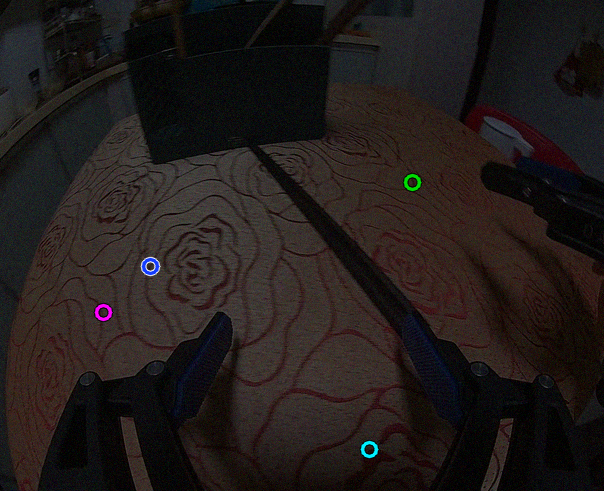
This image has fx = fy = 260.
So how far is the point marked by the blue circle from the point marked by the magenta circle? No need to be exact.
5 centimetres

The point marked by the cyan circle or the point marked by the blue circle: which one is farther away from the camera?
the point marked by the blue circle

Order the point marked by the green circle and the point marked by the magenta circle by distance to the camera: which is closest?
the point marked by the magenta circle

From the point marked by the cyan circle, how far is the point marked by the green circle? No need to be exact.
23 centimetres

